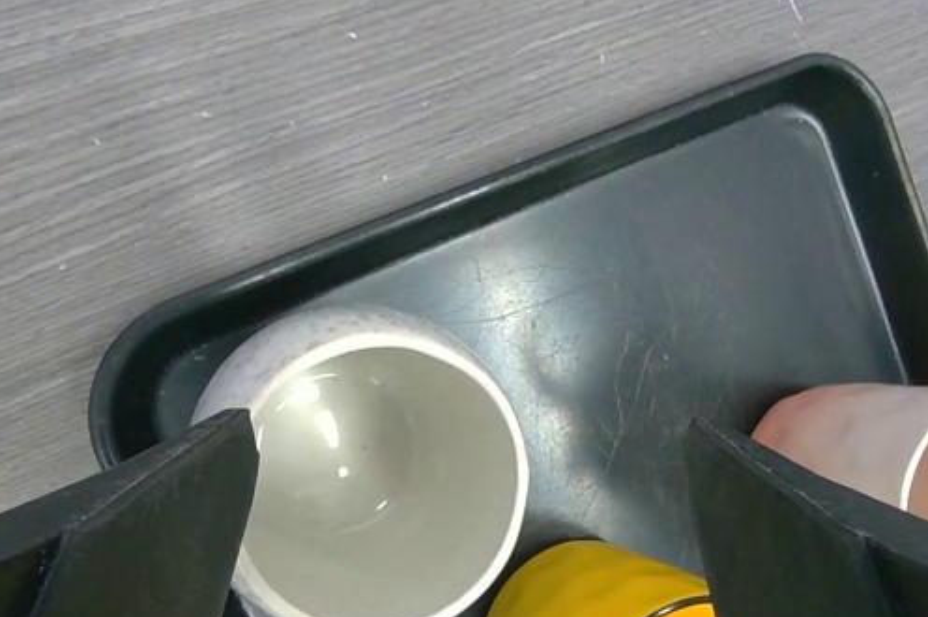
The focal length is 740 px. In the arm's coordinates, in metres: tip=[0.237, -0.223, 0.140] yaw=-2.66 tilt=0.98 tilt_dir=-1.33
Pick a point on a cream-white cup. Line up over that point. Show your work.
Cream-white cup: pixel (393, 464)
Where the gripper would land: (361, 409)
Offset right in the image ≈ 0.011 m
Offset up in the image ≈ -0.019 m
Image right, in the arm's axes = (cos(yaw), sin(yaw)) = (cos(-2.66), sin(-2.66)) = (-0.886, -0.463)
Image up, in the arm's axes = (-sin(yaw), cos(yaw)) = (0.463, -0.886)
Move = offset right × image right + offset up × image up = 0.011 × (-0.886, -0.463) + (-0.019) × (0.463, -0.886) = (-0.019, 0.012) m
Goal = tip + move = (0.237, -0.223) + (-0.019, 0.012) = (0.218, -0.211) m
Length of the move = √((-0.019)² + 0.012²) = 0.022 m
Lined up to begin with (within 0.02 m)? 0.022 ≥ 0.02, so no
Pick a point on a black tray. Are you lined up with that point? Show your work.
Black tray: pixel (710, 258)
Where the gripper would land: (361, 409)
Offset right in the image ≈ 0.152 m
Offset up in the image ≈ 0.064 m
Image right, in the arm's axes = (cos(yaw), sin(yaw)) = (cos(-2.66), sin(-2.66)) = (-0.886, -0.463)
Image up, in the arm's axes = (-sin(yaw), cos(yaw)) = (0.463, -0.886)
Move = offset right × image right + offset up × image up = 0.152 × (-0.886, -0.463) + 0.064 × (0.463, -0.886) = (-0.105, -0.127) m
Goal = tip + move = (0.237, -0.223) + (-0.105, -0.127) = (0.132, -0.350) m
Length of the move = √((-0.105)² + (-0.127)²) = 0.165 m
Lined up (within 0.02 m)? 0.165 ≥ 0.02, so no
